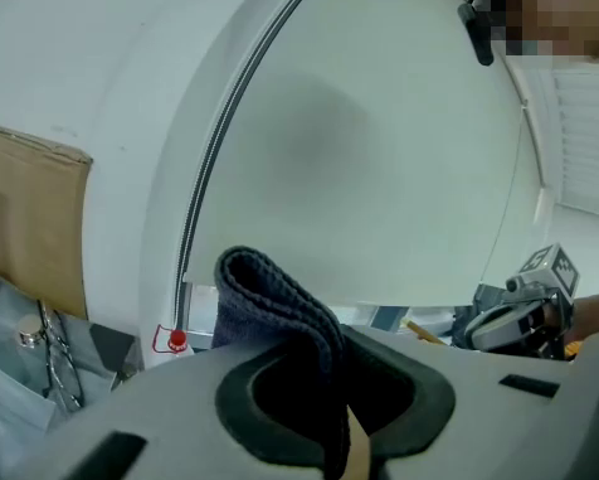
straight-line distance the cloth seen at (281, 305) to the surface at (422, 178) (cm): 73.6
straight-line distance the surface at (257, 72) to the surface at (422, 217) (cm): 72.5
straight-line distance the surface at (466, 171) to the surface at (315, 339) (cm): 105.5
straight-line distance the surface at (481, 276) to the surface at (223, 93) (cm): 175.1
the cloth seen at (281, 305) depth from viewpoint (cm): 8.3
